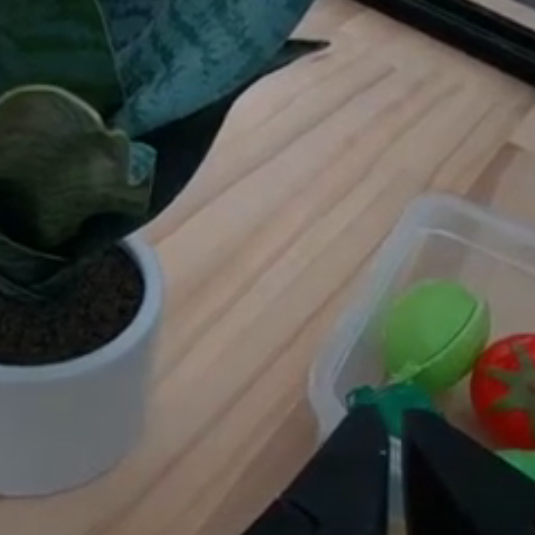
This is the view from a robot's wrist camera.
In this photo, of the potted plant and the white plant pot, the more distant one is the white plant pot.
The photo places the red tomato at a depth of 33 centimeters.
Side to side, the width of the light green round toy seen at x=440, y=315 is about 5 centimeters.
